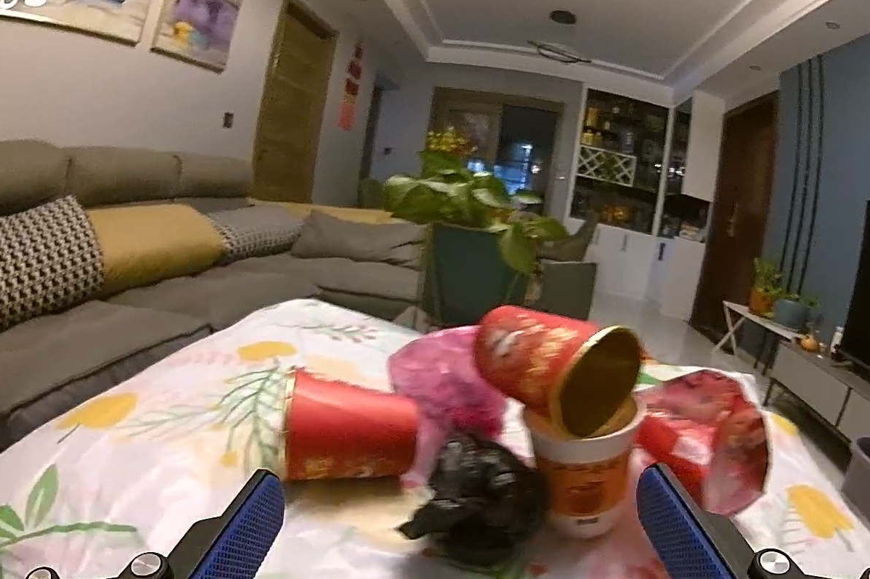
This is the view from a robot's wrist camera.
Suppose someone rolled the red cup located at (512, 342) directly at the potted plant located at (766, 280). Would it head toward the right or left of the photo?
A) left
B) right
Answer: B
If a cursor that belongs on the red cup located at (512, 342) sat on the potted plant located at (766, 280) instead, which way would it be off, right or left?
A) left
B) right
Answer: B
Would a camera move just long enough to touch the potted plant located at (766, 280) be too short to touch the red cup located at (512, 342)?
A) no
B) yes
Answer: A
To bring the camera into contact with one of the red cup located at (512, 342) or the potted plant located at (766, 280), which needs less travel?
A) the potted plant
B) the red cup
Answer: B
